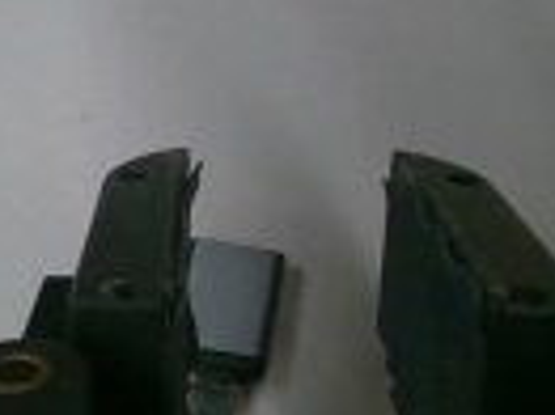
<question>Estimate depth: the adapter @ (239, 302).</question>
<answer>0.136 m</answer>
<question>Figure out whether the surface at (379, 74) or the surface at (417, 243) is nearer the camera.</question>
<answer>the surface at (417, 243)</answer>
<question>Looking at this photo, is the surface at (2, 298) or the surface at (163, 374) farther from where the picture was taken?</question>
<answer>the surface at (2, 298)</answer>
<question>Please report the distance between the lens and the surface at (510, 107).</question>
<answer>0.154 m</answer>
